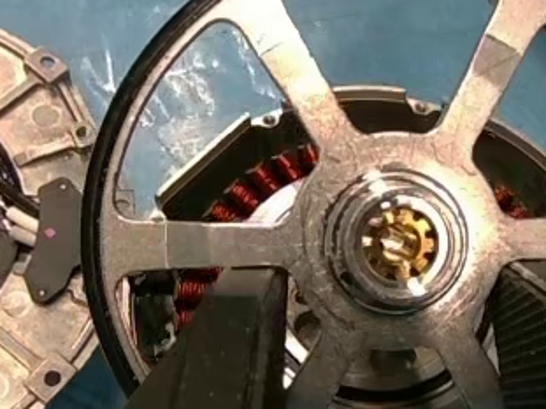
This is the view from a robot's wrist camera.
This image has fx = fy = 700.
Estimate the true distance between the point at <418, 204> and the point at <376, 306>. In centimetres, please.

1.5 cm

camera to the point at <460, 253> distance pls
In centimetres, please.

9.3 cm

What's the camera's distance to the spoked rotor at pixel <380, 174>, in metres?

0.093 m

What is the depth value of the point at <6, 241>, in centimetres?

13.9 cm

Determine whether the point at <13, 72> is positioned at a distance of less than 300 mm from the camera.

yep

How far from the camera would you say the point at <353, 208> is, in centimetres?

9.4 cm

